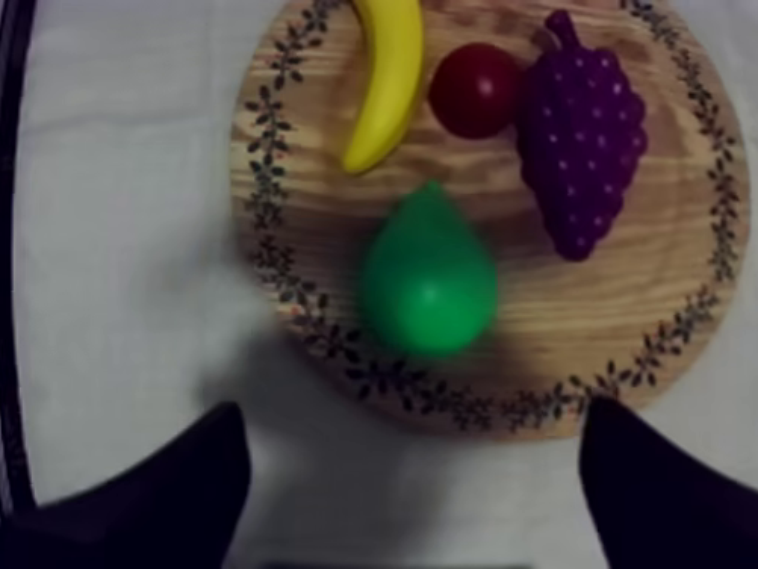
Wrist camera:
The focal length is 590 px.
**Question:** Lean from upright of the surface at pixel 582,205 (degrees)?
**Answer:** 52°

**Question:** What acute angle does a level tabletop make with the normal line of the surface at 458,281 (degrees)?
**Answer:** 77°

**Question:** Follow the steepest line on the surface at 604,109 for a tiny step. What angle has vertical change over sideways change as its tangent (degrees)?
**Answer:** 4°

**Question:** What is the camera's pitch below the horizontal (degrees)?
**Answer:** 85°

